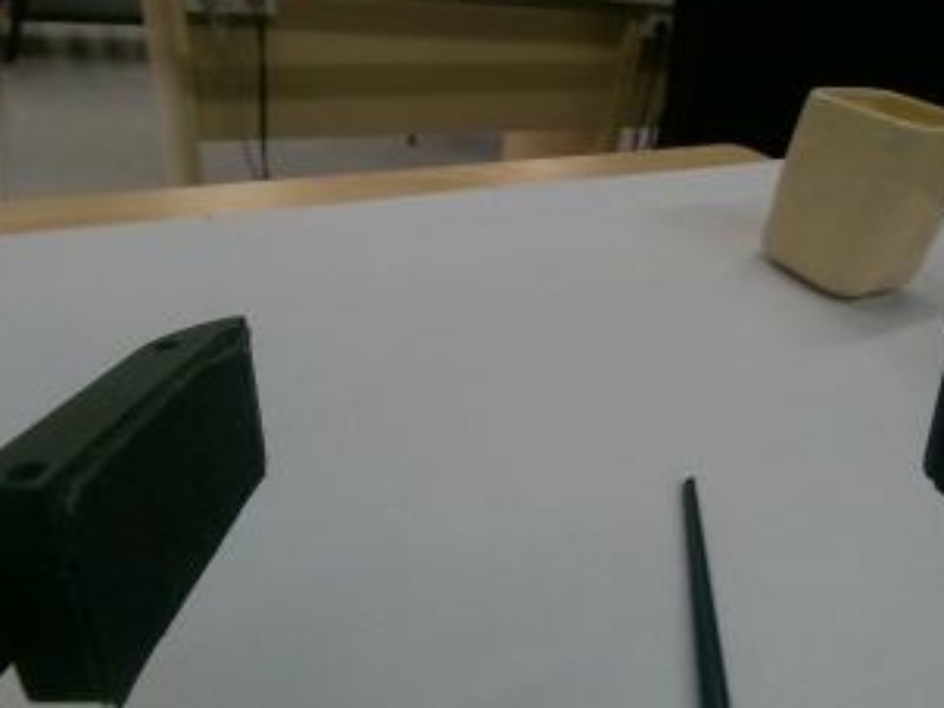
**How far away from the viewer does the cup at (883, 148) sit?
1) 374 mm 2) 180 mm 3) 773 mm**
1) 374 mm

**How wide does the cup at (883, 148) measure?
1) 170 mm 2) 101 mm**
2) 101 mm

